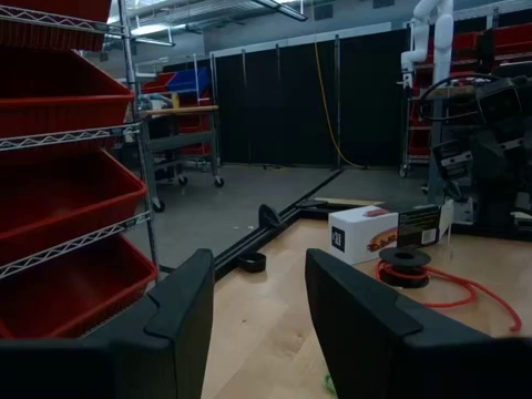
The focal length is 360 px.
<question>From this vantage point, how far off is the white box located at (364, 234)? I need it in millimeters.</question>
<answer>It's roughly 557 mm from the lens.</answer>
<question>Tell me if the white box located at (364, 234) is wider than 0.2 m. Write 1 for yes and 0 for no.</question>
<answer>0</answer>
